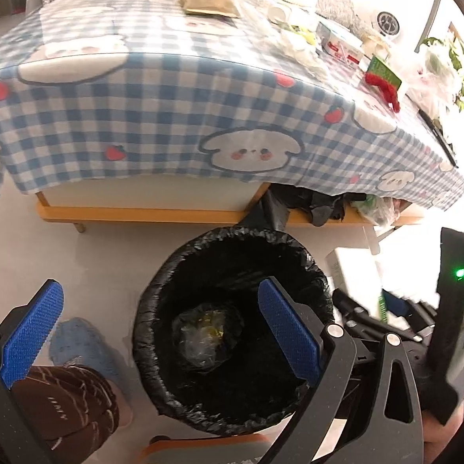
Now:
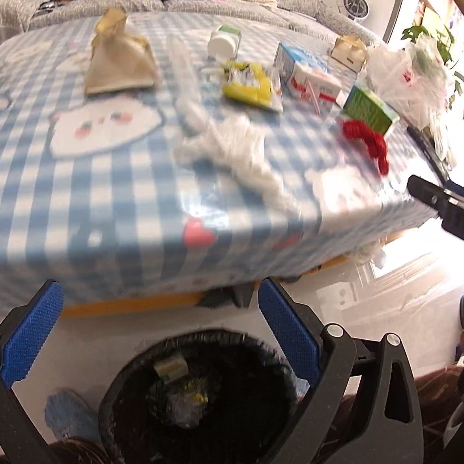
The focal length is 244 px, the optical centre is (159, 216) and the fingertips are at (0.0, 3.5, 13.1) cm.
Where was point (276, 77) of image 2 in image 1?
[318, 37]
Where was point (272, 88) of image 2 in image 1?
[315, 40]
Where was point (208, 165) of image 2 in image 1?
[280, 56]
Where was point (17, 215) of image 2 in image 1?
[150, 43]
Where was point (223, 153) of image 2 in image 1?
[293, 48]
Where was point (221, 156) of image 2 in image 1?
[290, 51]
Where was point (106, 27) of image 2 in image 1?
out of view
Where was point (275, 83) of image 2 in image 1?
[317, 39]
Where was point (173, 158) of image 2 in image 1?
[258, 47]
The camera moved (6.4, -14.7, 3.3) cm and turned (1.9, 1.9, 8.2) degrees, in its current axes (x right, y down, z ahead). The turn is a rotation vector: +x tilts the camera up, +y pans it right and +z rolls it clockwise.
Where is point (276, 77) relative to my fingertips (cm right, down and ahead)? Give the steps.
Match in image 1: (318, 37)
Lens distortion: too large to triangulate
Depth by eye: about 22.5 cm
Right of the camera: about 13.6 cm
Down from the camera: about -16.1 cm
Offset = (right, down, depth) - fingertips = (13.6, -16.1, 22.5) - (0.0, 3.5, 13.1) = (13.6, -19.6, 9.4) cm
If I closed now, would that point be between the fingertips? no
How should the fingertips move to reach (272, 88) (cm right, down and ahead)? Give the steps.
Match in image 1: (315, 40)
Lens distortion: too large to triangulate
Depth by eye: about 21.4 cm
Right of the camera: about 12.1 cm
Down from the camera: about -13.6 cm
Offset = (right, down, depth) - fingertips = (12.1, -13.6, 21.4) - (0.0, 3.5, 13.1) = (12.1, -17.1, 8.3) cm
If I closed now, would that point be between the fingertips? no
